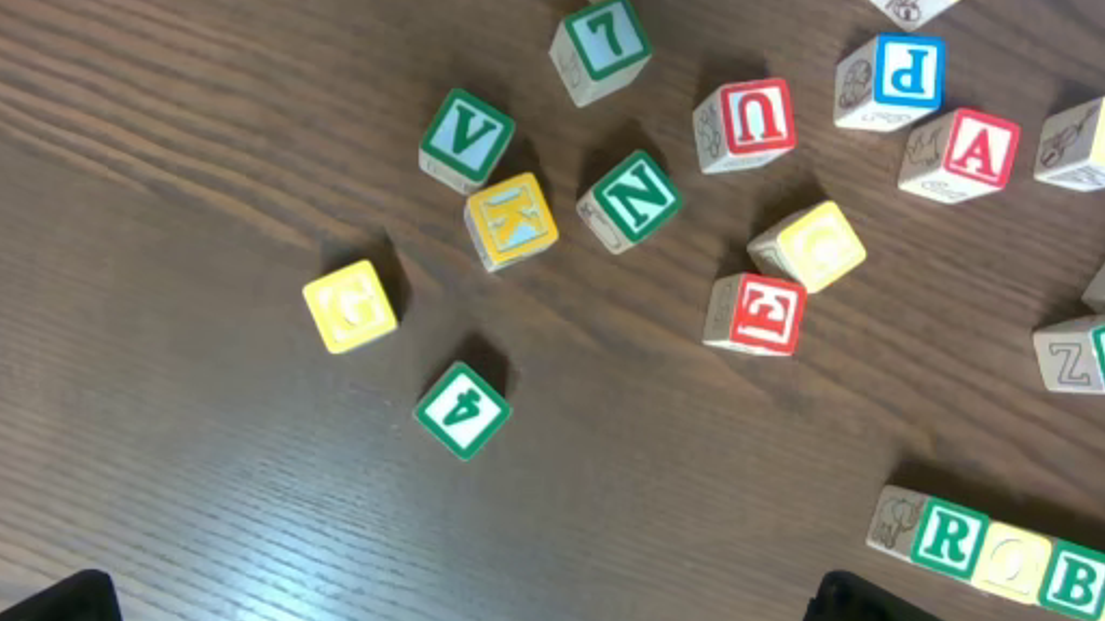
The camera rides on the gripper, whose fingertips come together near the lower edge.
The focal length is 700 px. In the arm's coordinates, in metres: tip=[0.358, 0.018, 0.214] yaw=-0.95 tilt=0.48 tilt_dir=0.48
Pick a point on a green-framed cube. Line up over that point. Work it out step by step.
Green-framed cube: pixel (465, 410)
Where the gripper would land: (421, 447)
Offset right in the image ≈ 0.017 m
Offset up in the image ≈ 0.019 m
Image right, in the arm's axes = (cos(yaw), sin(yaw)) = (cos(-0.95), sin(-0.95)) = (0.582, -0.813)
Image up, in the arm's axes = (-sin(yaw), cos(yaw)) = (0.813, 0.582)
Move = offset right · image right + offset up · image up = 0.017 · (0.582, -0.813) + 0.019 · (0.813, 0.582) = (0.025, -0.003) m
Target = tip + move = (0.358, 0.018) + (0.025, -0.003) = (0.383, 0.015) m
Length of the move = √(0.025² + (-0.003)²) = 0.025 m
Already lined up (within 0.02 m)? 0.025 ≥ 0.02, so no
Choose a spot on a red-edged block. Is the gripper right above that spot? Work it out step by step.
Red-edged block: pixel (758, 302)
Where the gripper would land: (421, 447)
Offset right in the image ≈ 0.139 m
Offset up in the image ≈ 0.064 m
Image right, in the arm's axes = (cos(yaw), sin(yaw)) = (cos(-0.95), sin(-0.95)) = (0.582, -0.813)
Image up, in the arm's axes = (-sin(yaw), cos(yaw)) = (0.813, 0.582)
Move = offset right · image right + offset up · image up = 0.139 · (0.582, -0.813) + 0.064 · (0.813, 0.582) = (0.133, -0.076) m
Target = tip + move = (0.358, 0.018) + (0.133, -0.076) = (0.491, -0.058) m
Length of the move = √(0.133² + (-0.076)²) = 0.153 m
Lined up (within 0.02 m)? 0.153 ≥ 0.02, so no
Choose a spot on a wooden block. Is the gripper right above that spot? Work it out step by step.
Wooden block: pixel (959, 156)
Where the gripper would land: (421, 447)
Offset right in the image ≈ 0.228 m
Offset up in the image ≈ 0.127 m
Image right, in the arm's axes = (cos(yaw), sin(yaw)) = (cos(-0.95), sin(-0.95)) = (0.582, -0.813)
Image up, in the arm's axes = (-sin(yaw), cos(yaw)) = (0.813, 0.582)
Move = offset right · image right + offset up · image up = 0.228 · (0.582, -0.813) + 0.127 · (0.813, 0.582) = (0.236, -0.111) m
Target = tip + move = (0.358, 0.018) + (0.236, -0.111) = (0.594, -0.093) m
Length of the move = √(0.236² + (-0.111)²) = 0.261 m
Lined up (within 0.02 m)? 0.261 ≥ 0.02, so no
